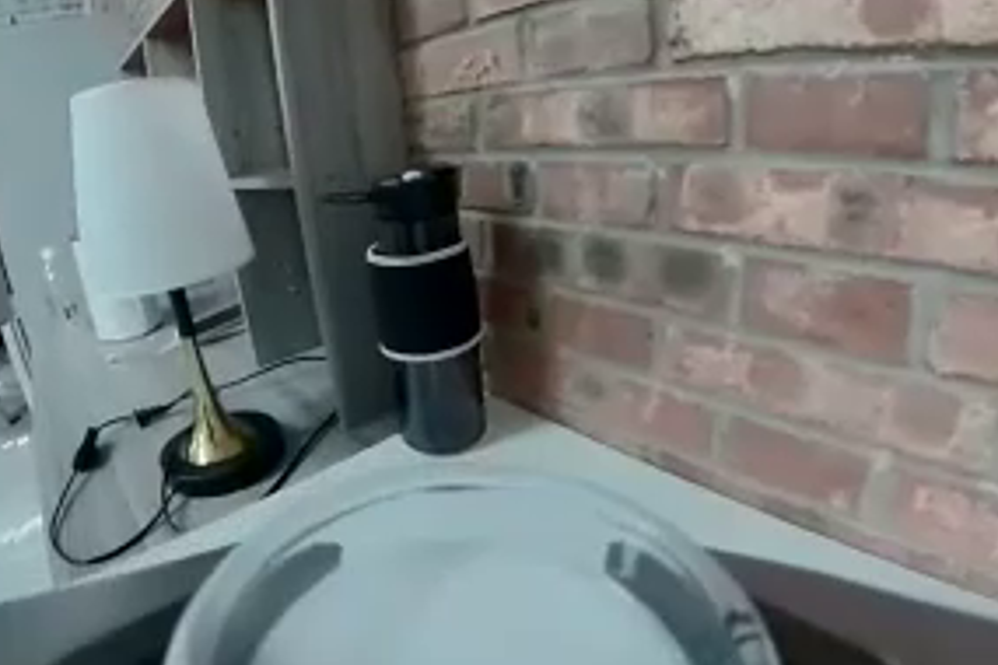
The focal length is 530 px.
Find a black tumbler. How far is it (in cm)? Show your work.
Pixel: (425, 271)
Edges: (381, 319), (477, 303)
Apparent span = √((477 − 381)² + (319 − 303)²) = 97 px
Physical span ≈ 8.2 cm
Depth = focal length × physical span ÷ apparent span = 530 × 8.2 ÷ 97 = 44.8 cm
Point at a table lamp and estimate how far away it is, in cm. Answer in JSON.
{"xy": [159, 215], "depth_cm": 39.3}
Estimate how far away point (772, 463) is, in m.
0.340
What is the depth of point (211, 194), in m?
0.425
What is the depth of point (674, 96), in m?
0.330
